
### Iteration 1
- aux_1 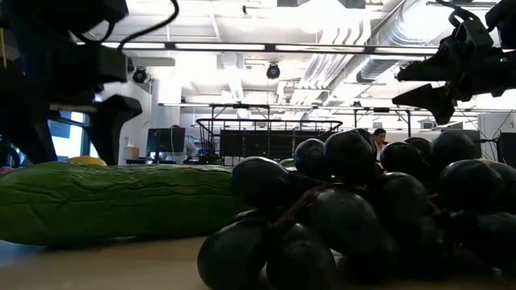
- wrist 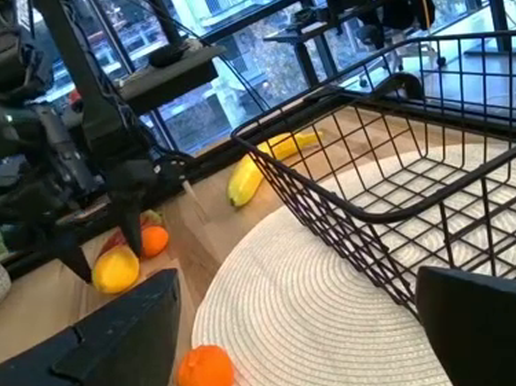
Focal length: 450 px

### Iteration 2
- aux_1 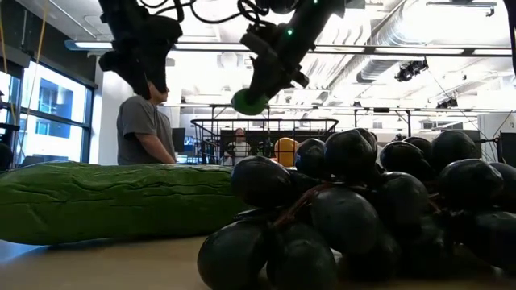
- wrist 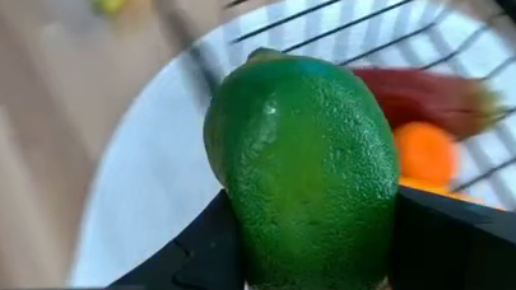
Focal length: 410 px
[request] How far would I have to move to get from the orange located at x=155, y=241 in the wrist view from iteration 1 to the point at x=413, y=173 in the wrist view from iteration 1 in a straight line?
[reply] 33 centimeters
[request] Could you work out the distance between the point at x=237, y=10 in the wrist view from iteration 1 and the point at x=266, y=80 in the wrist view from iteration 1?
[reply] 56 centimeters
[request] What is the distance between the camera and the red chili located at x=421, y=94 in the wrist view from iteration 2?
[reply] 25 centimeters
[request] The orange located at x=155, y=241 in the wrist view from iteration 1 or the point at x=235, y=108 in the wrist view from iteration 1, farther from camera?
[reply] the point at x=235, y=108 in the wrist view from iteration 1
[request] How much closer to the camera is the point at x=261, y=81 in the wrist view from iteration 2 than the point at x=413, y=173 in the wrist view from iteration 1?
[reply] 39 centimeters
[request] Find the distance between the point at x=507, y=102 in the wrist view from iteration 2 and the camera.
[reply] 29 centimeters
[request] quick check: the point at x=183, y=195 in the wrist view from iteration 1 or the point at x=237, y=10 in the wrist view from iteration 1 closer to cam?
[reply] the point at x=183, y=195 in the wrist view from iteration 1
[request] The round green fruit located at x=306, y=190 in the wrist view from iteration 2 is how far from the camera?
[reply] 9 centimeters
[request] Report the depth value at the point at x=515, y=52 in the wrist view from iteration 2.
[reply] 31 centimeters
